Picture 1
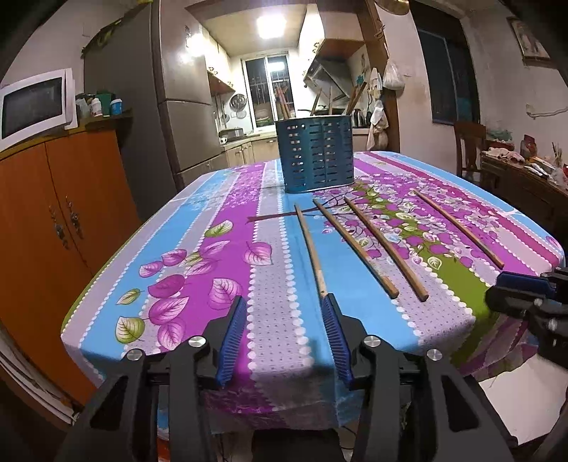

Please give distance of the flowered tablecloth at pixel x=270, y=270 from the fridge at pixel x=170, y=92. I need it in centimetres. 99.7 centimeters
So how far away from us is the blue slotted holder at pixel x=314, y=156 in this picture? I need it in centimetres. 37.4 centimeters
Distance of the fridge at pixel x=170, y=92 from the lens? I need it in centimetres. 72.2 centimeters
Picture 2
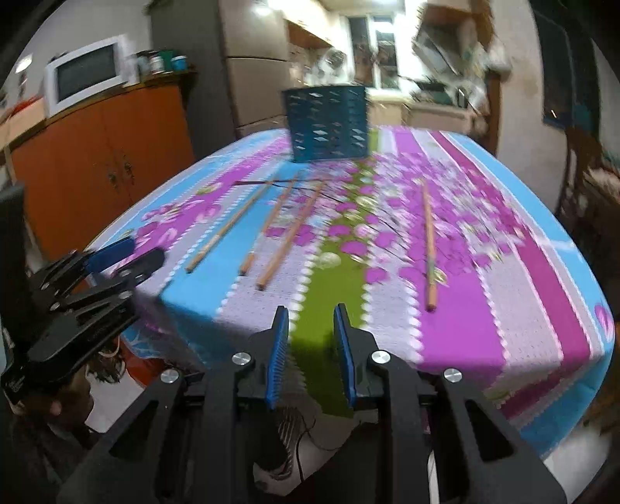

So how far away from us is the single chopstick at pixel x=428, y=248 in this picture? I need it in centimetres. 18.6 centimeters
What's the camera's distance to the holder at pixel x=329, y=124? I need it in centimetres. 35.7 centimeters
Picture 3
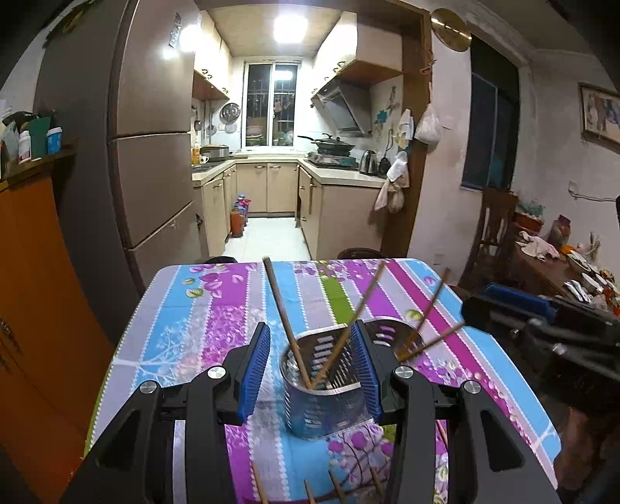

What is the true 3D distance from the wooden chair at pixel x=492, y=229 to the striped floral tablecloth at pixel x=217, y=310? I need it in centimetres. 203.5 centimeters
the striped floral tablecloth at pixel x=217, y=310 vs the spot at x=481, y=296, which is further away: the striped floral tablecloth at pixel x=217, y=310
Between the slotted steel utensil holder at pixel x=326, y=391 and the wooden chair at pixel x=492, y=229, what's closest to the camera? the slotted steel utensil holder
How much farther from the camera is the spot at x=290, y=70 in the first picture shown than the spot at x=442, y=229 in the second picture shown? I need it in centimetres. 262.9 centimeters
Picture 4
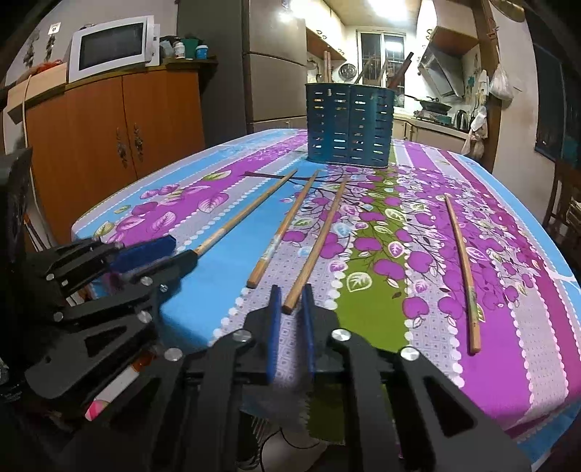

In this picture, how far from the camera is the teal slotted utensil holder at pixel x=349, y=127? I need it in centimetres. 31.8 centimeters
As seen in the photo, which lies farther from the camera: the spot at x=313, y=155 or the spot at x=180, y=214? the spot at x=313, y=155
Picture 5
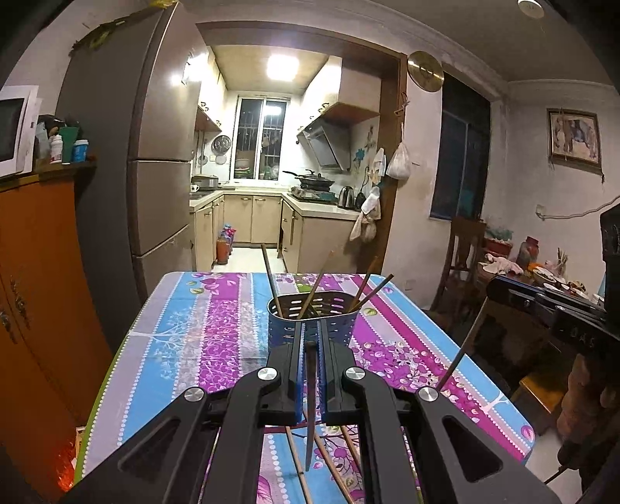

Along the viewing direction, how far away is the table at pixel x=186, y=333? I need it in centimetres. 45.0 centimeters
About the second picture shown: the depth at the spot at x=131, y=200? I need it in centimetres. 72.1 centimeters
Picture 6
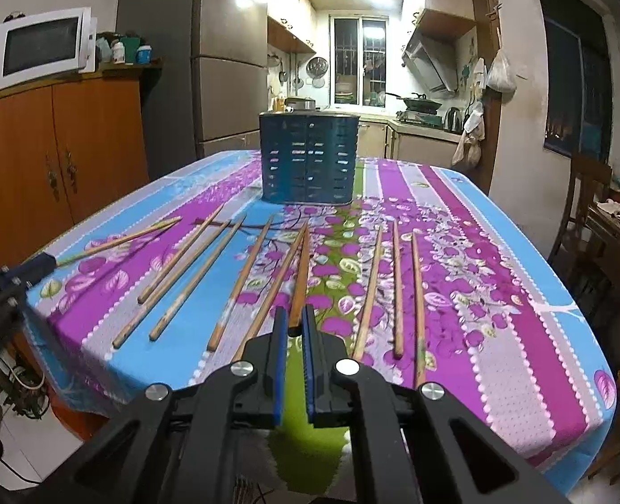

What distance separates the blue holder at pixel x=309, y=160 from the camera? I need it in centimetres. 38.8 centimeters
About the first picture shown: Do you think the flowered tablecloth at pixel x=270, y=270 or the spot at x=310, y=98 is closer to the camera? the flowered tablecloth at pixel x=270, y=270
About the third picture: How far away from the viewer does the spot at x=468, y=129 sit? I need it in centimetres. 118.8 centimeters
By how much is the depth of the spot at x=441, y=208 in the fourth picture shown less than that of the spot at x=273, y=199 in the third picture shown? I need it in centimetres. 278.2 centimeters
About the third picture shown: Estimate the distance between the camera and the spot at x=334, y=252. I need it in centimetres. 184.1 centimeters
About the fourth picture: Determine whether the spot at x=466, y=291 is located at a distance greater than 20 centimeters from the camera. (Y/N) N
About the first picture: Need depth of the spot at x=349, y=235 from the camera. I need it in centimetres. 24.3 centimeters
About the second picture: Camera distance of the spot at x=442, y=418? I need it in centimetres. 5.4 centimeters
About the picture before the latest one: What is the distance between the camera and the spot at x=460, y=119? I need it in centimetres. 150.4 centimeters
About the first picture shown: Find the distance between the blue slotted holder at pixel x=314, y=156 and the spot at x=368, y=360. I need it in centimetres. 36.5 centimeters
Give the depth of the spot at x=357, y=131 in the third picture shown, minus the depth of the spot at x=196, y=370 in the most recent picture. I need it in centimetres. 185.4 centimeters
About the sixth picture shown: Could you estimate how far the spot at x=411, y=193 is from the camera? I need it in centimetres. 50.0 centimeters
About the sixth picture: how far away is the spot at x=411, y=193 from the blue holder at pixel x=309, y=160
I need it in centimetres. 23.1 centimeters
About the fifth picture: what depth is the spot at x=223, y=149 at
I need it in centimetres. 305.9 centimeters
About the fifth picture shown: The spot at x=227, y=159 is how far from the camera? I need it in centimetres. 313.4 centimeters
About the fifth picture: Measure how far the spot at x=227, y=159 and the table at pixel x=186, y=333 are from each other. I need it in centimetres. 331.2 centimeters
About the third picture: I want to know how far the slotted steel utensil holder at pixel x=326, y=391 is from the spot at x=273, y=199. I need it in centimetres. 302.7 centimeters
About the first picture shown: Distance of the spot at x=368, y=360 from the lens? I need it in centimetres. 6.9 centimeters
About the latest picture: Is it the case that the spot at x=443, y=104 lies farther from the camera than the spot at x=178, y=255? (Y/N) Y
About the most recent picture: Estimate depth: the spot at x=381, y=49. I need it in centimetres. 286.2 centimeters
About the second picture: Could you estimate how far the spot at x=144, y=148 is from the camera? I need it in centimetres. 71.9 centimeters
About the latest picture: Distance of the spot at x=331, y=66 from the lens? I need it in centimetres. 306.5 centimeters
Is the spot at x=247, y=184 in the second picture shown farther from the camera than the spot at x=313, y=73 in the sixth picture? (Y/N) N
